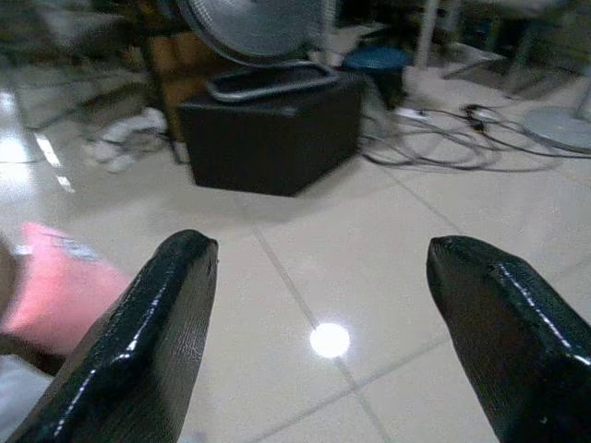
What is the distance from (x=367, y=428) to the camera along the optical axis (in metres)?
0.712

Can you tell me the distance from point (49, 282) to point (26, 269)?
4.3cm

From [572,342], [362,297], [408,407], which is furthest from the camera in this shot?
[362,297]

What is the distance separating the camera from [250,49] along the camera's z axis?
1.044 metres

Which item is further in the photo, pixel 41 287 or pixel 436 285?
pixel 41 287

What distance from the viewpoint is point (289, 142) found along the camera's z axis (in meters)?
1.070

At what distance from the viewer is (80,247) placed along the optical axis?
2.298 feet

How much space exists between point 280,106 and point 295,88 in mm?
98

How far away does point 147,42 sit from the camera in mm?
1128

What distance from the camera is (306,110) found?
1.052m

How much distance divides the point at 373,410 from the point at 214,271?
29.56 inches

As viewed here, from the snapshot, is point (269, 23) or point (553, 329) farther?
point (269, 23)

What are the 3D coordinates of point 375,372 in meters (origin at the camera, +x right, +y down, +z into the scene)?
(0.169, 0.324, 0.791)

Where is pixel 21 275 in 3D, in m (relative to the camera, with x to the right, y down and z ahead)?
(-0.425, 0.087, 0.581)

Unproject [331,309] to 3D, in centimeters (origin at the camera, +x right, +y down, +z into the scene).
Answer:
(8.8, 21.8, 90.2)

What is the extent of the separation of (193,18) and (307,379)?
3.099 feet

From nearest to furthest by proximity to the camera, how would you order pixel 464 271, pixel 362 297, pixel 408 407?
pixel 464 271 → pixel 408 407 → pixel 362 297

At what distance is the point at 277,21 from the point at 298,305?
0.762 metres

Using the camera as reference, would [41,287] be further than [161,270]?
Yes

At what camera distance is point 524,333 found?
6.3 centimetres

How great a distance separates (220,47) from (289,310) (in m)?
0.736

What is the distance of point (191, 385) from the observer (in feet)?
0.256

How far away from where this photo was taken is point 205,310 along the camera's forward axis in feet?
0.300
